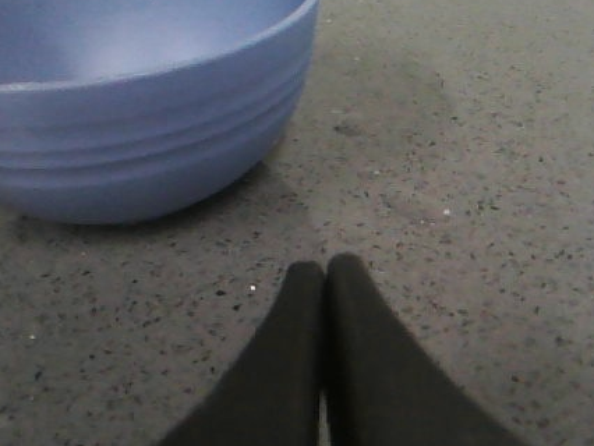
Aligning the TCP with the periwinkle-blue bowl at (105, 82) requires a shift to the left.
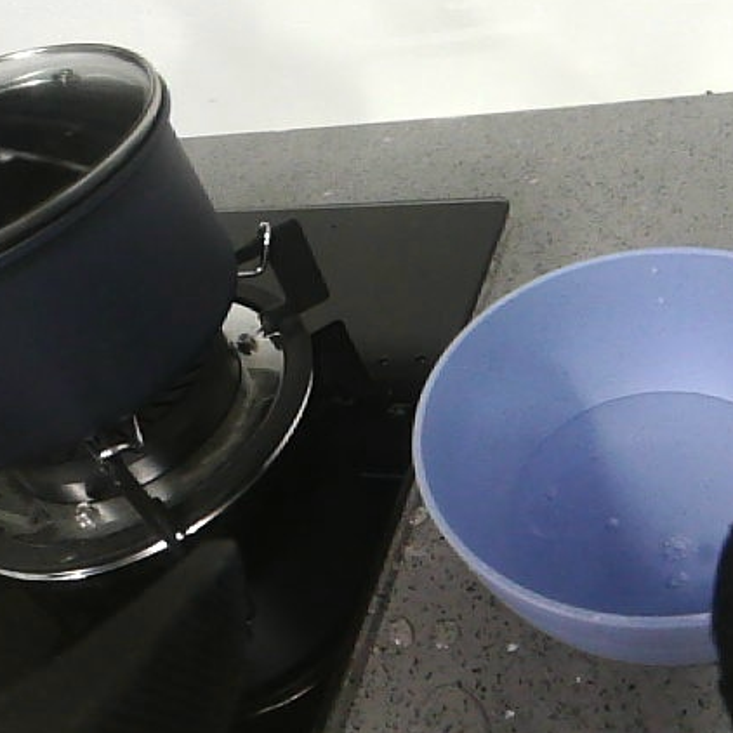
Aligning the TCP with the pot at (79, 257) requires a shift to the left.
